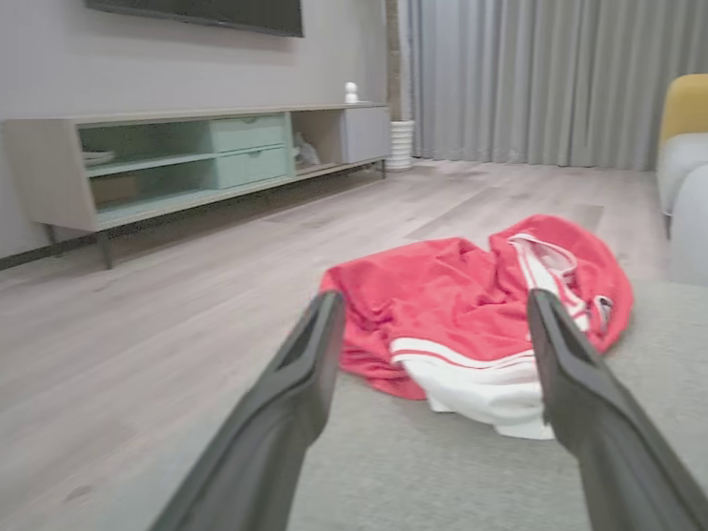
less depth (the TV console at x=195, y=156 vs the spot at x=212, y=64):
the TV console at x=195, y=156
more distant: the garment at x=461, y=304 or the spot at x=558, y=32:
the spot at x=558, y=32
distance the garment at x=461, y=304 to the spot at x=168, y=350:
3.3 feet
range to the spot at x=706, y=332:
1.1 feet
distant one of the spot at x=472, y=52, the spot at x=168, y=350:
the spot at x=472, y=52
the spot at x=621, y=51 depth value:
10.0 feet
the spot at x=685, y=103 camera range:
7.7 feet
